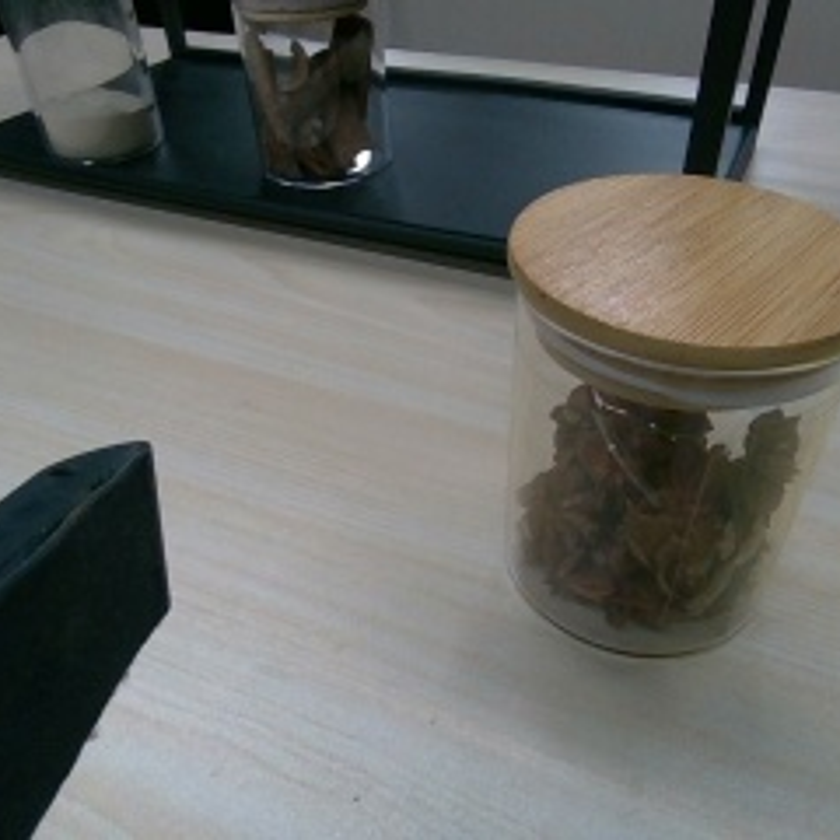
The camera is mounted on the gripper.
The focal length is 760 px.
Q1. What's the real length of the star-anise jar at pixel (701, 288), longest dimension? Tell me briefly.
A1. Maybe 10.2 centimetres.

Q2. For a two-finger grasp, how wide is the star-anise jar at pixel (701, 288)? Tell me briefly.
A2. roughly 5.9 centimetres

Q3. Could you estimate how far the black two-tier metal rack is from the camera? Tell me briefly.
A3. Depth: 39.9 centimetres.

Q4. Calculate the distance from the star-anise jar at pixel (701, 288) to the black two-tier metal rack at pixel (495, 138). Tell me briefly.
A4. 29.9 centimetres

